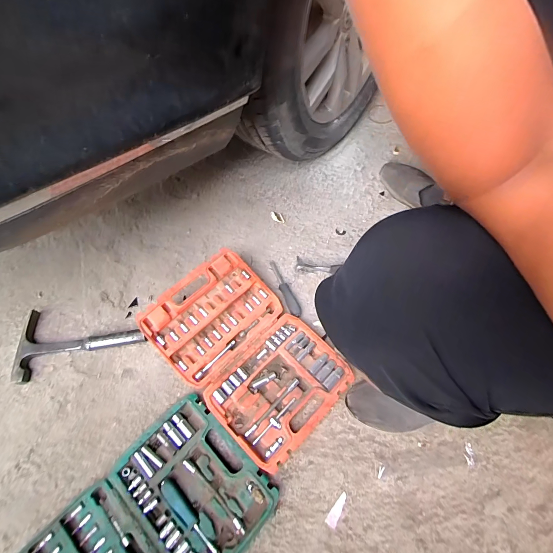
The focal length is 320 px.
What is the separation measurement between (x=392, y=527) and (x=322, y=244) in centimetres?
58.1

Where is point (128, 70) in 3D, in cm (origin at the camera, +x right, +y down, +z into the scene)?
(-16.4, -22.8, 35.3)

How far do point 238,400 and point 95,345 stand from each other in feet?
1.063

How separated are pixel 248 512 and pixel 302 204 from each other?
683mm

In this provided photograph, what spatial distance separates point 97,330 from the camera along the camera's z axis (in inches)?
27.53

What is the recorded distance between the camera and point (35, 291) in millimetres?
742

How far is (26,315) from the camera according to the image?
70.6 centimetres

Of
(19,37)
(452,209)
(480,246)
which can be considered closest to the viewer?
(480,246)

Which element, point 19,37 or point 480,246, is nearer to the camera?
point 480,246

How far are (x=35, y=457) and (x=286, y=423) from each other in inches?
18.14

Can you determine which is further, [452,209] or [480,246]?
[452,209]

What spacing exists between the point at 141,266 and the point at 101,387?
279 millimetres

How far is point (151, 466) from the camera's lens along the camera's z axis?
553 mm

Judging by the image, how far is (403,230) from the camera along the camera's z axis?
0.244 m

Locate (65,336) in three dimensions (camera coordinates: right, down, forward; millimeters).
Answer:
(-455, 130, 686)

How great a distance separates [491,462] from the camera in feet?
1.938

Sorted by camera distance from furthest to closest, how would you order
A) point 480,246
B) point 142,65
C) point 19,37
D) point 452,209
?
point 142,65, point 19,37, point 452,209, point 480,246

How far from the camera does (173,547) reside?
52.9cm

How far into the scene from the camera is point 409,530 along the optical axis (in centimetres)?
54.6

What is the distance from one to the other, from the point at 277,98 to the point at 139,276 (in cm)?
49.5

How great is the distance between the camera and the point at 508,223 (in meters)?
0.208

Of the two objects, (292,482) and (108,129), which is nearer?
(108,129)

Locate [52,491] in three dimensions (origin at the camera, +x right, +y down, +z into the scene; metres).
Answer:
(-0.398, 0.383, 0.567)
